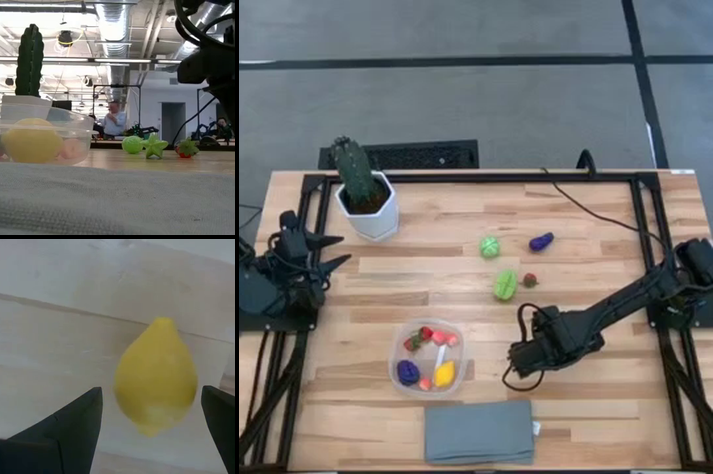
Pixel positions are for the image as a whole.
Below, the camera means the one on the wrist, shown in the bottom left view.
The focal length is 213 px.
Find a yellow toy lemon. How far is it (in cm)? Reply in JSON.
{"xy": [156, 376], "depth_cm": 9.6}
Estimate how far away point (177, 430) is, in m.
0.15
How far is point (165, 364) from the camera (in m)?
0.10
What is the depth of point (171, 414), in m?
0.10
